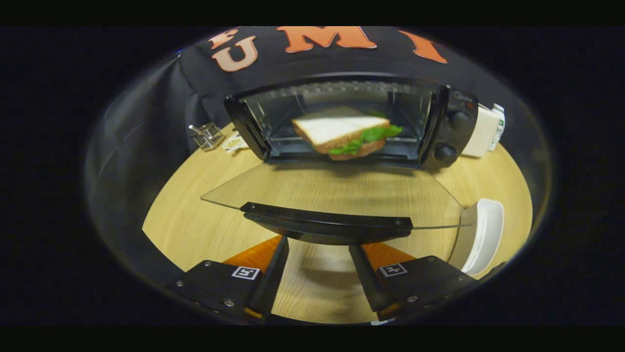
[request] What's the depth to the spot at pixel <431, 262>? Tell me briefly.
[reply] Somewhere near 6.9 cm.
[request] If you measured from the camera, would the spot at pixel <318, 254> or the spot at pixel <203, 157> be closer? Tell me briefly.
[reply] The spot at pixel <318, 254>, it seems.
[request] The spot at pixel <302, 168> vs the spot at pixel <419, 193>: how much deeper into the scene is the first? Tell me briefly.
[reply] Roughly 9.5 cm farther from the camera.
[request] Which is the more faraway one, the spot at pixel <449, 172> or the spot at pixel <382, 135>? Tell me briefly.
[reply] It's the spot at pixel <449, 172>.
